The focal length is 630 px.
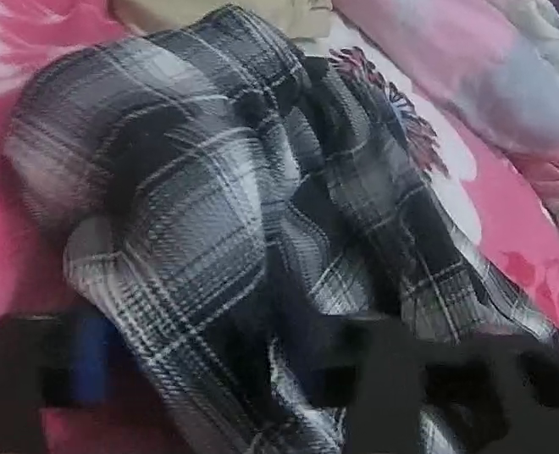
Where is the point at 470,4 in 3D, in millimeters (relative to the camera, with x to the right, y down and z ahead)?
(199, -218, 595)

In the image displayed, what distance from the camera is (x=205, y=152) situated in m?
0.143

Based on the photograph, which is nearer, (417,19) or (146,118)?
(146,118)

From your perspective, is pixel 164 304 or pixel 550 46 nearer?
pixel 164 304

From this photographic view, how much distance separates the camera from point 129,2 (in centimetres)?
28.0

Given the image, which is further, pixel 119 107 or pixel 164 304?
pixel 119 107

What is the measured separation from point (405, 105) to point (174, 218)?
1.461 ft

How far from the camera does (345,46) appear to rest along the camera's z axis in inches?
20.55

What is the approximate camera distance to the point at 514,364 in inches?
3.60

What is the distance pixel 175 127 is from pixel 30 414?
0.088 m

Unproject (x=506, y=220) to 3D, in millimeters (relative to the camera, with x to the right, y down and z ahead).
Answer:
(209, -1, 556)

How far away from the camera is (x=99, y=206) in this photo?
0.472 feet

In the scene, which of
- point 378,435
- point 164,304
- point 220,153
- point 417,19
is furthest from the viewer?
point 417,19

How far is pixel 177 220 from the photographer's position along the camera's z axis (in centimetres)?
12.9

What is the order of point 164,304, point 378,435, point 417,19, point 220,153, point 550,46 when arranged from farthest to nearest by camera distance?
point 550,46 → point 417,19 → point 220,153 → point 164,304 → point 378,435

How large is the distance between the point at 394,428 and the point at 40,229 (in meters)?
0.116

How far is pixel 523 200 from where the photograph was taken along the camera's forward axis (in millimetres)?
641

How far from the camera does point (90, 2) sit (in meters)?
0.263

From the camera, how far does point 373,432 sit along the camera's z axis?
0.076 metres

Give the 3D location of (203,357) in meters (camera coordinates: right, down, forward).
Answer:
(-0.015, 0.026, 0.125)

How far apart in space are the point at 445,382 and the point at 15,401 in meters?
0.064

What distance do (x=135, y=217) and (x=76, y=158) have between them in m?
0.030

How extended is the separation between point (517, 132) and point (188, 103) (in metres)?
0.585
